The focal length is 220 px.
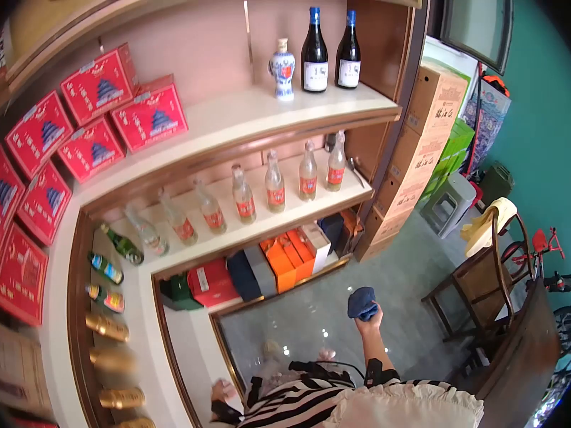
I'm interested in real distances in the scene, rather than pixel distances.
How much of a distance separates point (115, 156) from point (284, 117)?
1.595 feet

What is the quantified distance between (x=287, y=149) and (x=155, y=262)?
782mm

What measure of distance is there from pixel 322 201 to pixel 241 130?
48.3cm

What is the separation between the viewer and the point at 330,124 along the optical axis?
562mm

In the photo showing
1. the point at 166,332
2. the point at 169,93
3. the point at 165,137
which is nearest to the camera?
the point at 169,93

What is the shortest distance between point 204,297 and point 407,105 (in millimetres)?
1248

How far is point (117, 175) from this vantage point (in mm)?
412

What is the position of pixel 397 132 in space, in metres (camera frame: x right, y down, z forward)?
(0.441, -0.322, 0.737)

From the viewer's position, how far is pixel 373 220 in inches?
46.28

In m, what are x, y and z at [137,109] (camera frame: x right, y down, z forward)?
(-0.357, -0.257, 0.397)

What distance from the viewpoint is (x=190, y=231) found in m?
0.72

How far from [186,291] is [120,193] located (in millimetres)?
699

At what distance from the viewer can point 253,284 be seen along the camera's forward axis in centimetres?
110.2

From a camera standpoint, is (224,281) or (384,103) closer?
(384,103)

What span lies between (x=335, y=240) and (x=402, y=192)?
0.42m

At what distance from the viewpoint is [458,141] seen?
130.9cm

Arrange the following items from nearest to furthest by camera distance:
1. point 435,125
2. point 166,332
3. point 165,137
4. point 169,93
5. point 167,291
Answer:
point 169,93
point 165,137
point 166,332
point 435,125
point 167,291

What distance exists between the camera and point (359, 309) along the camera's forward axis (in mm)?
521

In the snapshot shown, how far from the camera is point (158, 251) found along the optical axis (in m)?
0.71

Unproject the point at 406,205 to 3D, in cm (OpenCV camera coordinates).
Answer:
(66.3, -4.9, 107.0)

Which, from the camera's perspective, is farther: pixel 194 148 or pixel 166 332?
pixel 166 332

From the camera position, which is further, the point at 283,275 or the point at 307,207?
the point at 283,275

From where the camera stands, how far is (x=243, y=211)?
75.1 centimetres
